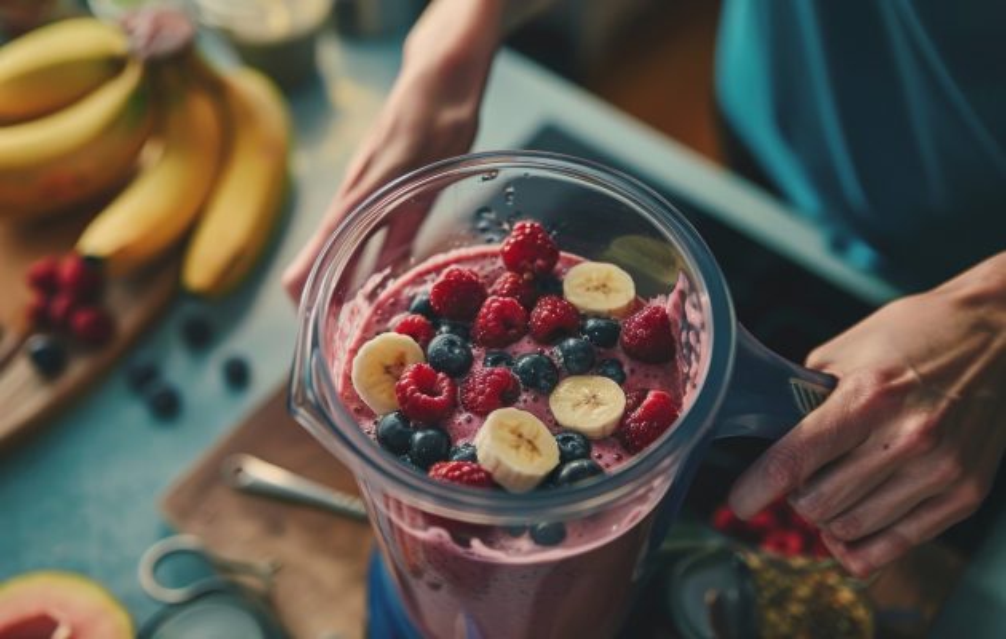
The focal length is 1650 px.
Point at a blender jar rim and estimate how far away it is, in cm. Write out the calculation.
Location: (500, 499)
Edge pixels: (293, 387), (733, 313)
Span in pixels = sqrt((733 - 293)**2 + (387 - 313)**2) = 446 px
True span ~ 15.8 cm
Distance from the camera = focal length * true span / span in pixels = 1650 * 15.8 / 446 = 58.5 cm
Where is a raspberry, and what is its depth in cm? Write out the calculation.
Location: (462, 473)
Edge pixels: (430, 468), (492, 481)
Span in pixels = sqrt((492 - 430)**2 + (481 - 468)**2) = 63 px
True span ~ 2.3 cm
Distance from the camera = focal length * true span / span in pixels = 1650 * 2.3 / 63 = 60.2 cm
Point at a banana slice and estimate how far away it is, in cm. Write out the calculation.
Location: (516, 449)
Edge pixels: (486, 417), (543, 478)
Span in pixels = sqrt((543 - 486)**2 + (478 - 417)**2) = 83 px
True span ~ 3.0 cm
Distance from the camera = focal length * true span / span in pixels = 1650 * 3.0 / 83 = 59.6 cm
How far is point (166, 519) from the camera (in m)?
0.804
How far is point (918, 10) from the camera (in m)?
0.786
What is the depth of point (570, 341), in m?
0.632
